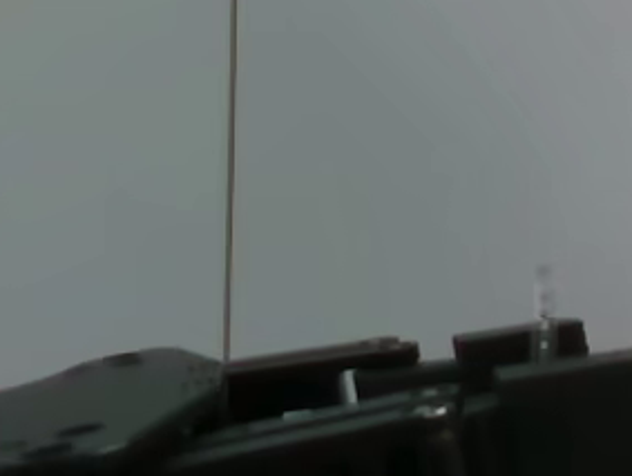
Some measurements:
what's the real distance the surface at (168, 186) to the surface at (396, 253)
(A) 53.9 centimeters (B) 25.8 centimeters (C) 12.3 centimeters (D) 5.9 centimeters

C

Find the real distance, not the image one, between the surface at (126, 150) and the surface at (568, 177).
(A) 12.4 centimeters (B) 21.8 centimeters

B

how far away is the surface at (233, 280) from the camera in this shot
(A) 112.9 centimeters (B) 209.5 centimeters (C) 60.9 centimeters (D) 388.5 centimeters

C

What is the direct line distance between the surface at (534, 117) and the surface at (452, 242)?
(A) 2.9 centimeters (B) 6.1 centimeters

B

How far away from the viewer does the surface at (568, 177) sit?
(A) 54.9 centimeters (B) 118.8 centimeters (C) 257.2 centimeters

A

